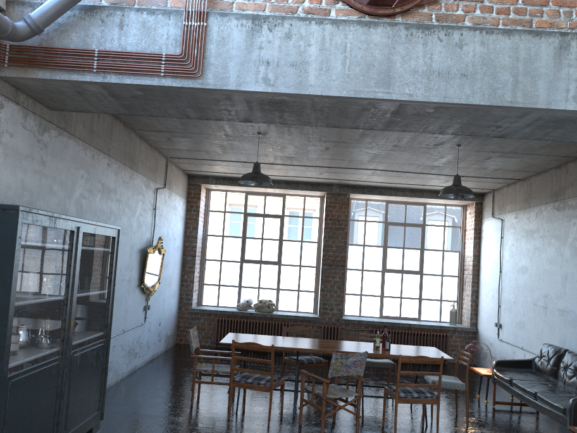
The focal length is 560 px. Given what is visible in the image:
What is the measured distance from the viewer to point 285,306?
44.7ft

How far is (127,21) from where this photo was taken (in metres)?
4.80

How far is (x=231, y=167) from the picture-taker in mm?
11599

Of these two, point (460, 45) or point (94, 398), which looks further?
point (94, 398)

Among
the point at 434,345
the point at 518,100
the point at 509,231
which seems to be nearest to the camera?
the point at 518,100

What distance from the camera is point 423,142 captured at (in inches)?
323

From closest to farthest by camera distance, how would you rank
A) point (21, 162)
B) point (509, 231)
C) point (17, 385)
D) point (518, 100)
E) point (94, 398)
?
point (17, 385)
point (518, 100)
point (21, 162)
point (94, 398)
point (509, 231)

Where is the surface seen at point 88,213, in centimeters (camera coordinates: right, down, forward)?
(-252, -4, 706)

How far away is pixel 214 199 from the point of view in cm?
1387

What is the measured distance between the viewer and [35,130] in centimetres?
557

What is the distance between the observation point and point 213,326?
42.1 feet

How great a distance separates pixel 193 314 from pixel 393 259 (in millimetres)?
4970

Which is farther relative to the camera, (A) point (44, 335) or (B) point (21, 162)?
(B) point (21, 162)

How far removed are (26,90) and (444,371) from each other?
9.50 metres

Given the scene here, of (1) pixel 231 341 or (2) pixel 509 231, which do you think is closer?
(1) pixel 231 341

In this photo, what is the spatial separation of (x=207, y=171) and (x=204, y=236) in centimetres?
204

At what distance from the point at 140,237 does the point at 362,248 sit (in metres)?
6.61

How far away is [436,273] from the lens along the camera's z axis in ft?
44.7

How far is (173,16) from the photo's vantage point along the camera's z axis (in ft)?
15.7

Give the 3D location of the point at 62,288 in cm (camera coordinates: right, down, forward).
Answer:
(-205, 65, 508)

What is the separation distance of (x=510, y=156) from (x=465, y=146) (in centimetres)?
99

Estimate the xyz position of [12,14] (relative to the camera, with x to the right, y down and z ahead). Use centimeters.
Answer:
(-237, -173, 483)

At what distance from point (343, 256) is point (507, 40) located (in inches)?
337
